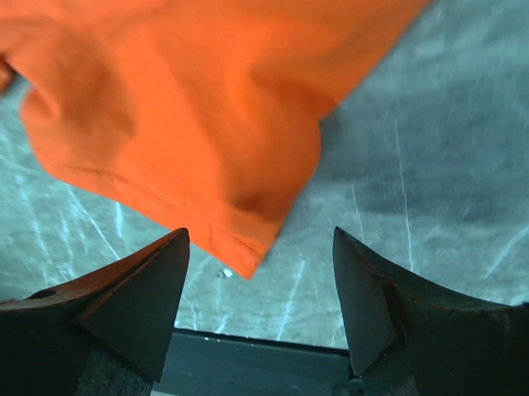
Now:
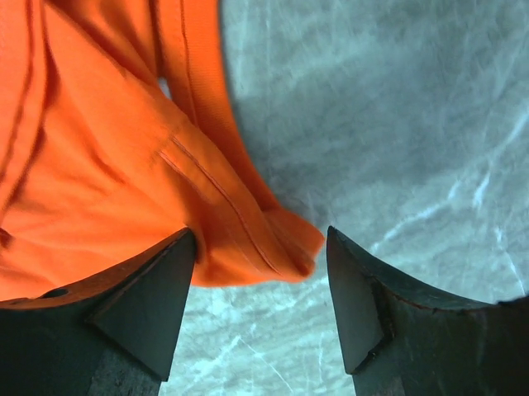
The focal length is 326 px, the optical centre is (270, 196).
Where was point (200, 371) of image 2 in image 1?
out of view
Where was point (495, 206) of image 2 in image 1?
out of view
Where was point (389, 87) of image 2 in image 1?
out of view
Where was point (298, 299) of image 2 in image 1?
out of view
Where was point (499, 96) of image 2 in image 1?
out of view
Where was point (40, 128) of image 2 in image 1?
out of view
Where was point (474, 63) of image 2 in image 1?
out of view
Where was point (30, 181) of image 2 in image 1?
out of view
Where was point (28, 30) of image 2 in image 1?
out of view
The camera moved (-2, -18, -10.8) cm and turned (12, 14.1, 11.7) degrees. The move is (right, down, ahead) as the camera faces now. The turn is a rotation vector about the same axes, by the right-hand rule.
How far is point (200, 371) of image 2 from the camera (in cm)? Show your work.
Match in image 1: out of view, so can't triangulate
Depth ≈ 22.9 cm
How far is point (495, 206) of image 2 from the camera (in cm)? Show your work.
Match in image 1: out of view, so can't triangulate
Depth ≈ 18.5 cm
